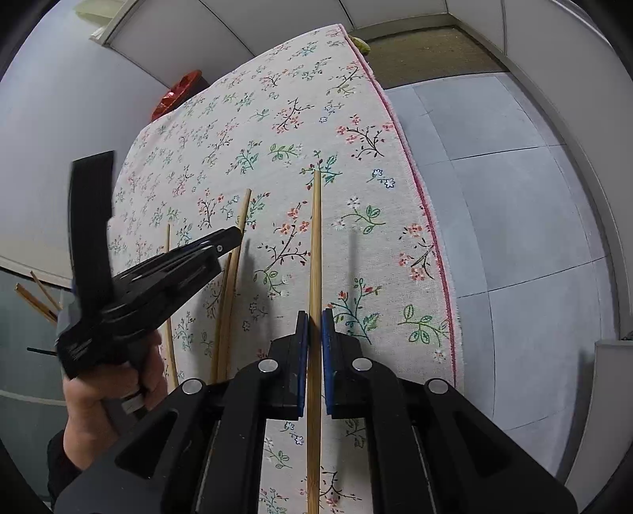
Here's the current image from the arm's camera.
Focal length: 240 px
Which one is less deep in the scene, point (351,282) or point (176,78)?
Should be point (351,282).

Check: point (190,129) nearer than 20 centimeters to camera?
no

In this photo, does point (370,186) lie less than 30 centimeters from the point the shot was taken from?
yes

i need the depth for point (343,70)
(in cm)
About 23.0 centimeters from the camera.

